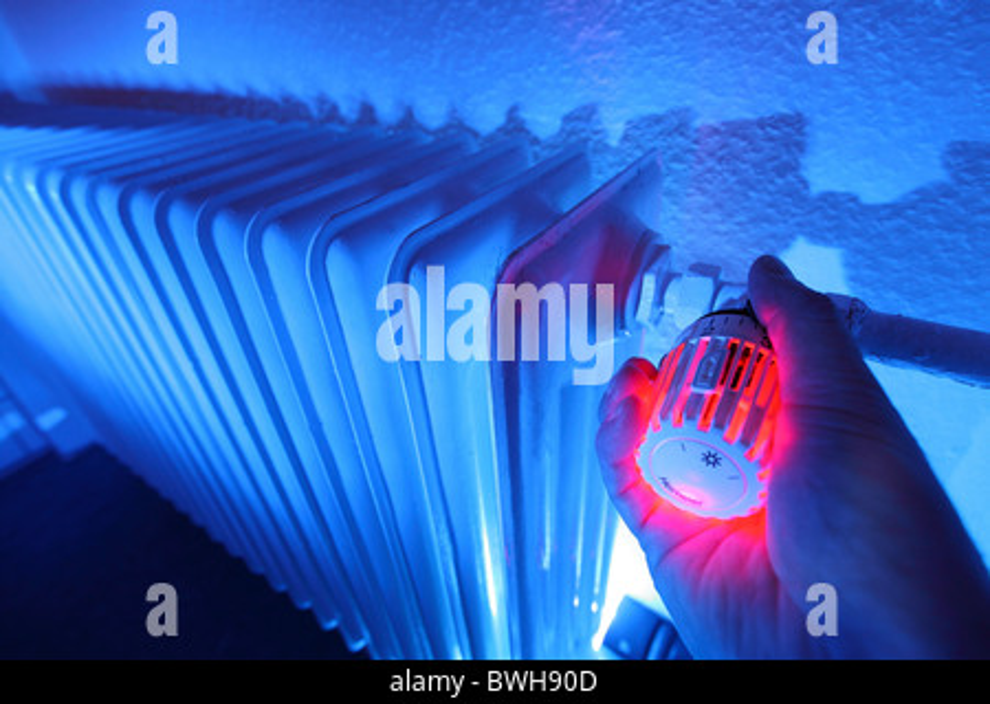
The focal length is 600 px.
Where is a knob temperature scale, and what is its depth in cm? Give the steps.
Pixel: (713, 416)
Edges: (700, 513), (729, 311)
Span in pixels = √((729 − 700)² + (513 − 311)²) = 204 px
True span ≈ 7.0 cm
Depth = focal length × true span / span in pixels = 600 × 7.0 / 204 = 20.6 cm
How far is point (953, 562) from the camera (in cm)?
19.1
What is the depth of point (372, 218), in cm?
25.3
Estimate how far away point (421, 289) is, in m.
0.234
